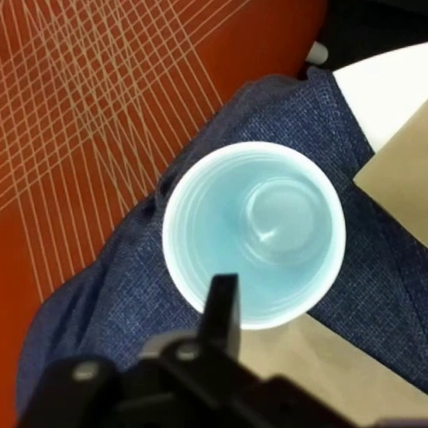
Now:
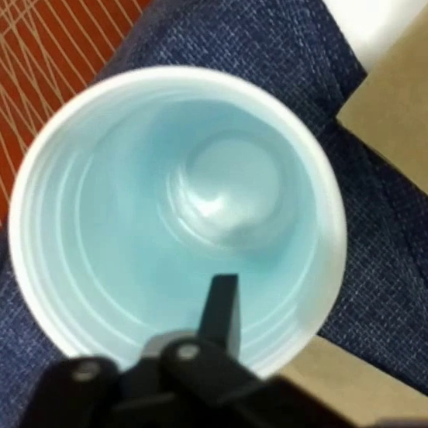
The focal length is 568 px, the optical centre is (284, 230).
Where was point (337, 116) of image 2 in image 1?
[354, 179]
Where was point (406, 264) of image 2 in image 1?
[397, 283]
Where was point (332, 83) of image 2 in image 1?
[352, 158]
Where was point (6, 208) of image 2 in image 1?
[100, 243]
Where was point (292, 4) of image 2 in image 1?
[329, 107]
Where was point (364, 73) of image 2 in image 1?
[373, 152]
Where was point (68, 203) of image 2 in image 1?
[190, 214]
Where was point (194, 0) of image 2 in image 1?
[266, 102]
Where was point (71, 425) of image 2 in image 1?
on the gripper
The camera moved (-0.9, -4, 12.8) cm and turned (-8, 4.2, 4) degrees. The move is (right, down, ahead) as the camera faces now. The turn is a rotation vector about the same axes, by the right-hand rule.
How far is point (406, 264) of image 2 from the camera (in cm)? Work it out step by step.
Match in image 1: (397, 283)
Lens distortion: small
Corrected for the turn = (397, 283) rotated by (8, -4.2, -4) degrees = (355, 197)
Shift in y = 197 - 264 = -67 px
Pixels from centre = 197 - 230 = -33 px
Depth = (focal length × move down - pixels from centre × move ahead) / shift = (568 × (-4) - (-33) × 12.8) / (-67) = (-2272 - (-422.4)) / (-67) = -1849.6 / (-67) = 27.6 cm
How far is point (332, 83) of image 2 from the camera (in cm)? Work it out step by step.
Match in image 1: (352, 158)
Lens distortion: small
Corrected for the turn = (352, 158) rotated by (8, -4.2, -4) degrees = (303, 73)
Shift in x = 303 - 332 = -29 px
Pixels from centre = 303 - 284 = 19 px
Depth = (focal length × move right - pixels from centre × move ahead) / shift = (568 × (-0.9) - 19 × 12.8) / (-29) = (-511.2 - 243.2) / (-29) = -754.4 / (-29) = 26.0 cm
